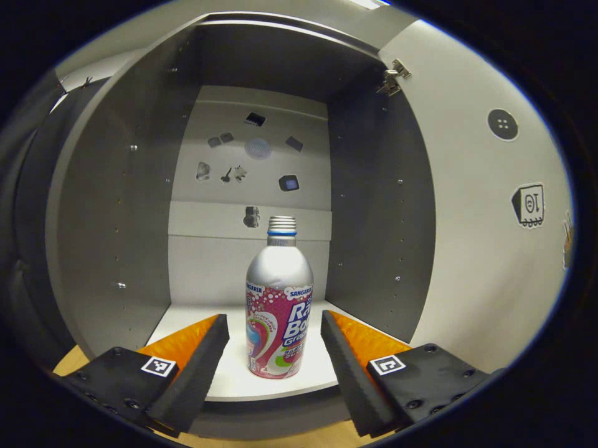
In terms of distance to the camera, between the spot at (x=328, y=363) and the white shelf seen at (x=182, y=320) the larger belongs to the white shelf seen at (x=182, y=320).
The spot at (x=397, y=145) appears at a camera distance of 264 millimeters.
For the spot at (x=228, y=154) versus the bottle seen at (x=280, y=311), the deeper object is the spot at (x=228, y=154).
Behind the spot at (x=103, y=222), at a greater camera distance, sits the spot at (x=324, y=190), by 330 millimeters.
